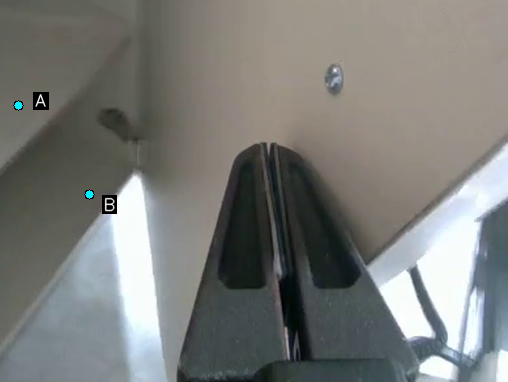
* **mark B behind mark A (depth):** 22.5 centimetres
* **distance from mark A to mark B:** 23.9 centimetres
